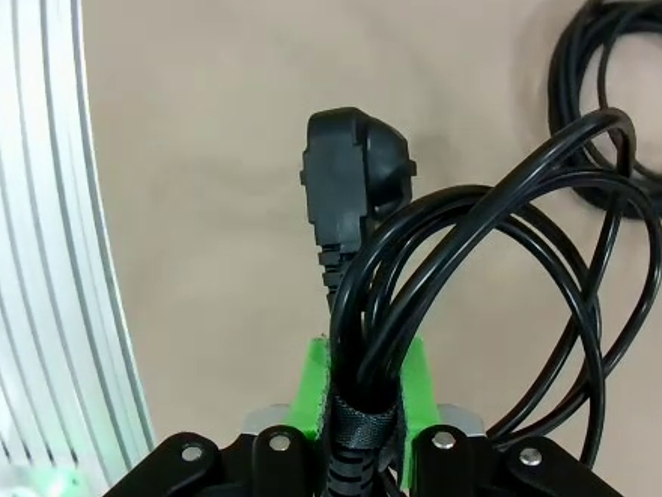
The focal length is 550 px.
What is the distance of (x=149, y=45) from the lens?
0.246 metres

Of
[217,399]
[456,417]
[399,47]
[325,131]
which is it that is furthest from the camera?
[217,399]

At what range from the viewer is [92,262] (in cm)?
42.6

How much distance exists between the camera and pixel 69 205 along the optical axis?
415 millimetres

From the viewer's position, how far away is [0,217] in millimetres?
420

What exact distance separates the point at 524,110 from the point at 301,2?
0.389 feet

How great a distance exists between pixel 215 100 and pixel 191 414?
17.1 cm

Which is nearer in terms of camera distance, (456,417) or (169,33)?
(456,417)

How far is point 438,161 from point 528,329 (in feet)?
0.335

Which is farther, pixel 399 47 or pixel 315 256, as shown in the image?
pixel 315 256

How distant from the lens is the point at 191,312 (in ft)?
0.913

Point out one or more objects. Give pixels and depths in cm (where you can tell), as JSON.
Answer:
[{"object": "coiled power cable", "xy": [345, 175]}, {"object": "loose coil", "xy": [566, 101], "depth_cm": 23.2}]

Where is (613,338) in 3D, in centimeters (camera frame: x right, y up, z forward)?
(15.8, -5.1, 27.7)

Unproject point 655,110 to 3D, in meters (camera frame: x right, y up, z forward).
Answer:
(0.169, 0.072, 0.245)

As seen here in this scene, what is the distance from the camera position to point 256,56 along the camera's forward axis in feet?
0.809

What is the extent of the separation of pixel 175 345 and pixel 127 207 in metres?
0.078

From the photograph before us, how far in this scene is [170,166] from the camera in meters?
0.260

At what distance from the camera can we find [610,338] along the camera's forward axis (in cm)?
27.7
